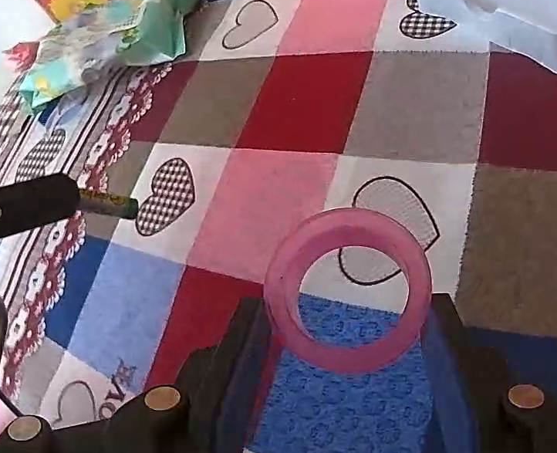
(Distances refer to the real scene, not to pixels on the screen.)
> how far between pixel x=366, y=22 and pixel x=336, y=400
approx. 22.7 centimetres
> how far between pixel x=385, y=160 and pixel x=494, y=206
approx. 6.1 centimetres
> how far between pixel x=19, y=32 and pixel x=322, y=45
approx. 54.0 centimetres
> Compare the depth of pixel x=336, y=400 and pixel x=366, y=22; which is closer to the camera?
pixel x=336, y=400
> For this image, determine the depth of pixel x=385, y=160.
approx. 22.8 centimetres
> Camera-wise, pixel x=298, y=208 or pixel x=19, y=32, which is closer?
pixel x=298, y=208
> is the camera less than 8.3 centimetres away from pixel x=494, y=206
no
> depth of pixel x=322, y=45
approx. 29.1 centimetres
